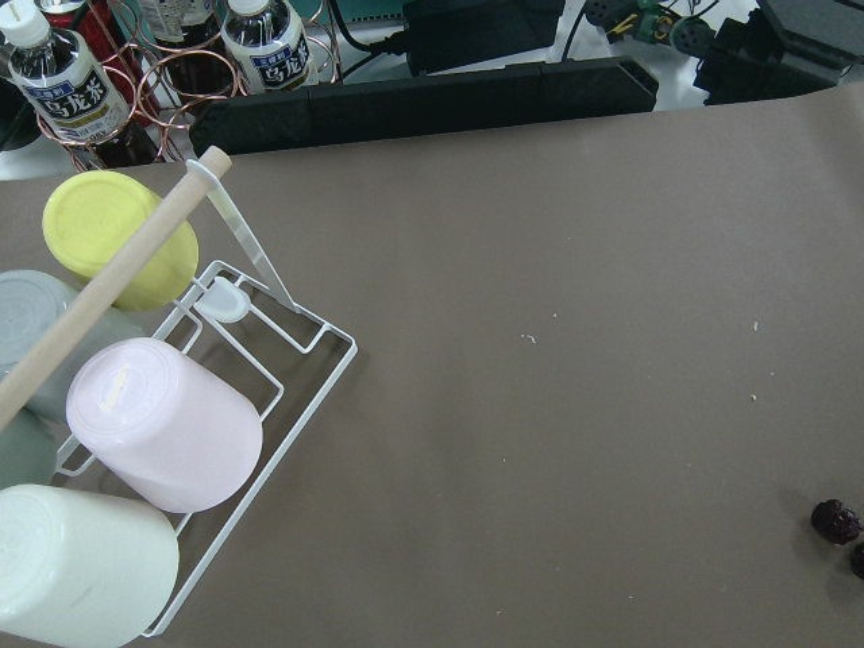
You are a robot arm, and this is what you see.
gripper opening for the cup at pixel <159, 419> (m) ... 0.063
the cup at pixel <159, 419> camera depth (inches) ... 11.0
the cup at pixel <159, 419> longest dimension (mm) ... 100
